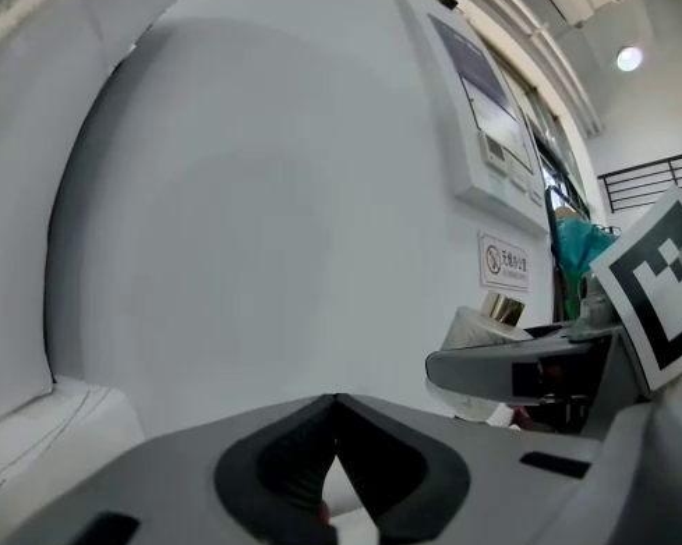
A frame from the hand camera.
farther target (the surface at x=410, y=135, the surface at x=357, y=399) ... The surface at x=410, y=135
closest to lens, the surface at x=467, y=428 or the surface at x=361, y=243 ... The surface at x=467, y=428
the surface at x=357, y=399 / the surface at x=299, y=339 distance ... 0.156 meters
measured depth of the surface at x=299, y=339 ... 0.238 meters
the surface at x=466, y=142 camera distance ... 0.367 meters
